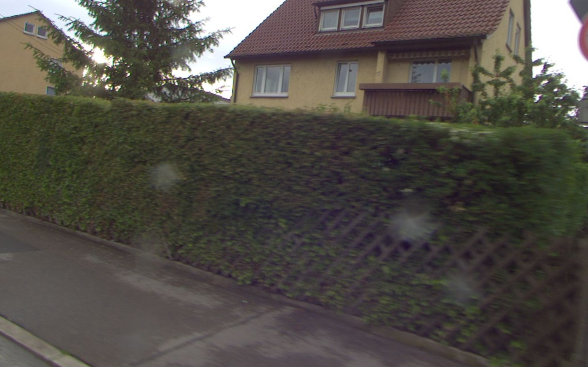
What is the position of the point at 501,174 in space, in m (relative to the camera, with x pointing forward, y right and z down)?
(3.79, 1.74, -0.07)

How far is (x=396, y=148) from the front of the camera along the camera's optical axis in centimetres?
414

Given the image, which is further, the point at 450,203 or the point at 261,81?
the point at 261,81

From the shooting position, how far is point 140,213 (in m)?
6.28

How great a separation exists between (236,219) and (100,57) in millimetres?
9006

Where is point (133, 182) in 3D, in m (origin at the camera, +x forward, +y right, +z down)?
(6.32, -2.17, -0.01)

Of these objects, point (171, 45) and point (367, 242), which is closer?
point (367, 242)

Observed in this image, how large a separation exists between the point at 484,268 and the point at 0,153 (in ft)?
27.1

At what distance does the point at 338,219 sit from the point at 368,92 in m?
12.8

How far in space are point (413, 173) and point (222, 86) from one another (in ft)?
28.0

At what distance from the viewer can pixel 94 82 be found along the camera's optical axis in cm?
1204

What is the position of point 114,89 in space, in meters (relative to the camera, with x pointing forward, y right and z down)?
(12.05, -4.66, -2.36)

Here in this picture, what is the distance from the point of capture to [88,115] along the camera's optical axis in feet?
22.9

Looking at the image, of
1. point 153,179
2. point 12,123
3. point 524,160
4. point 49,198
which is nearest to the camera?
point 524,160

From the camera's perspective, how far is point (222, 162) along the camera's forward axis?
210 inches

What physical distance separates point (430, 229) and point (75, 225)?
546 cm

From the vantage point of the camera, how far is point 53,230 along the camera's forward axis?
7.37m

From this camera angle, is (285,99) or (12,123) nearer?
(12,123)

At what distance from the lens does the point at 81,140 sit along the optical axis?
7.13 m

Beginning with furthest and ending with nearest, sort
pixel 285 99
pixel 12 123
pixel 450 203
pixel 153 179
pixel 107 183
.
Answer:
pixel 285 99, pixel 12 123, pixel 107 183, pixel 153 179, pixel 450 203

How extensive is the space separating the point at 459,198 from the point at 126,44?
10.4 metres

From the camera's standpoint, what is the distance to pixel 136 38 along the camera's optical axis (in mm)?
10297

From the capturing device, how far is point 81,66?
11.6 m
